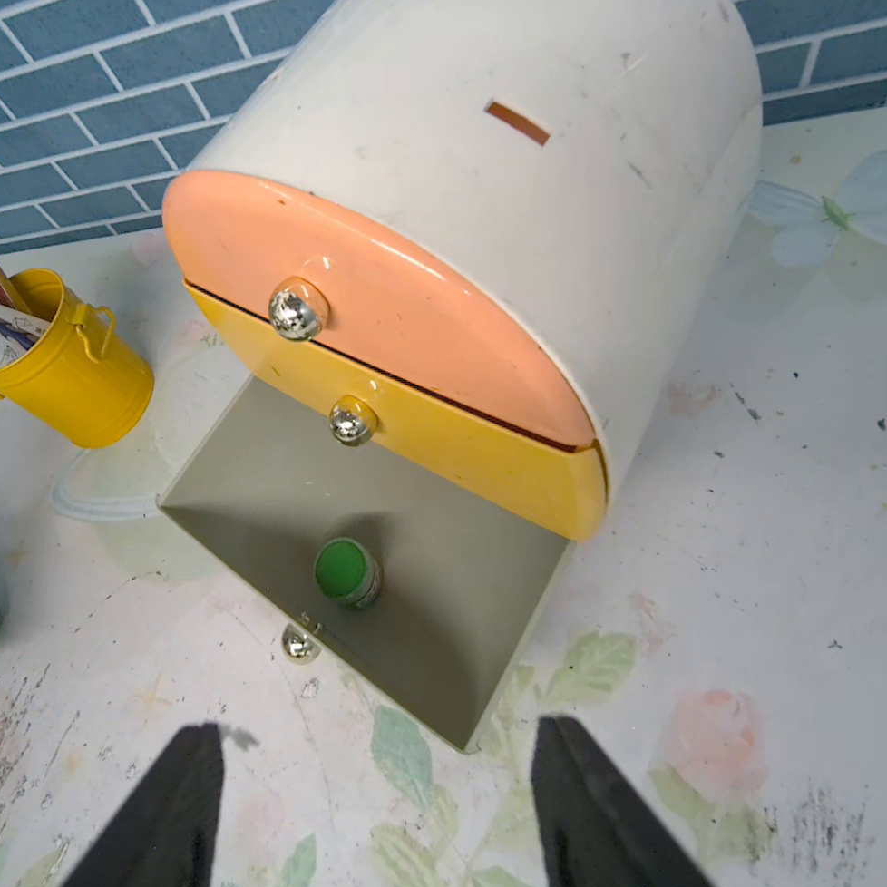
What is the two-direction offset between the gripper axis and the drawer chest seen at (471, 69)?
Jog 3.6 centimetres to the right and 8.8 centimetres up.
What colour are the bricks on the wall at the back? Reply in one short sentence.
The bricks are blue-grey with white lines between them.
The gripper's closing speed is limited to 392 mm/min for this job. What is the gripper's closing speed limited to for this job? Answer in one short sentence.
The closing speed is limited to 392 mm/min.
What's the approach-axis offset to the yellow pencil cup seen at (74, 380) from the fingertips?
About 36.1 centimetres along the axis.
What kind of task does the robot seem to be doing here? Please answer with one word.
Tidying
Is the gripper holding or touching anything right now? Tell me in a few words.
Nothing, it looks empty.
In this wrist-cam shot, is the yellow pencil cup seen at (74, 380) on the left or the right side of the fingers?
Left, I think.
